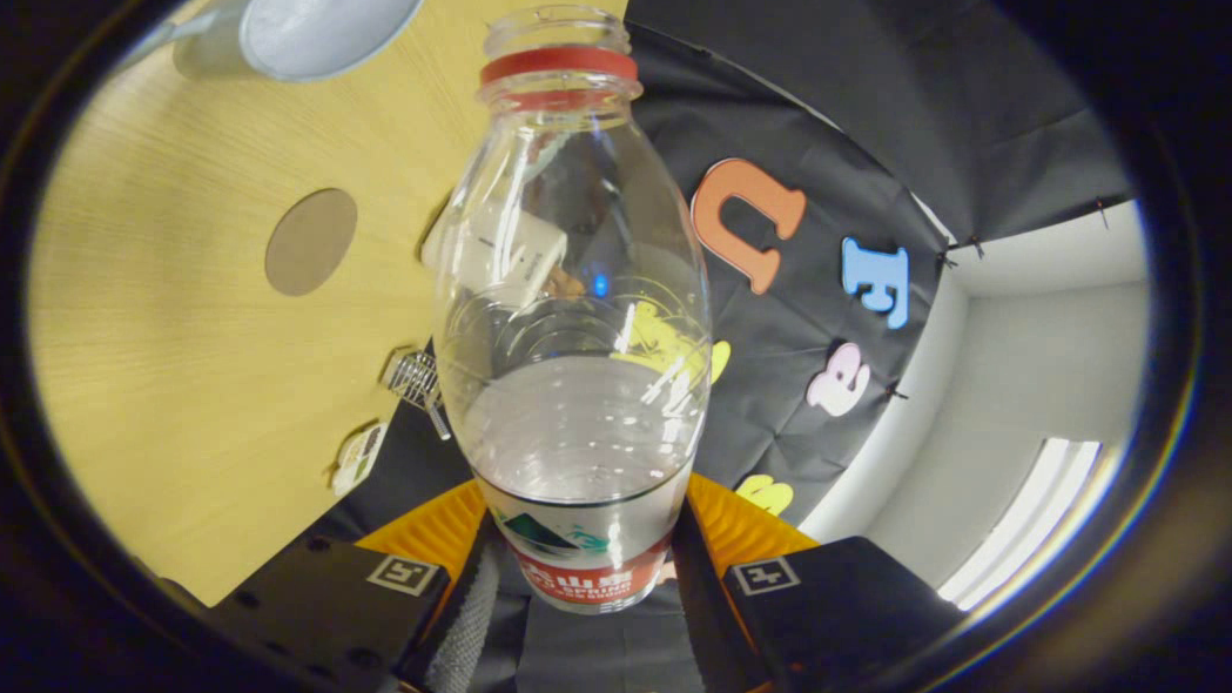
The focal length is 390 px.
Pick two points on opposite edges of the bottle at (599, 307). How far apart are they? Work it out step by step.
Real size ≈ 6.0 cm
Endpoints: (441, 319), (707, 299)
Apparent size = √((707 − 441)² + (319 − 299)²) = 267 px
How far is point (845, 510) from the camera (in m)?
1.265
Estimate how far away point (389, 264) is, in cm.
45.9
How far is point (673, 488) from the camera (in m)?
0.093
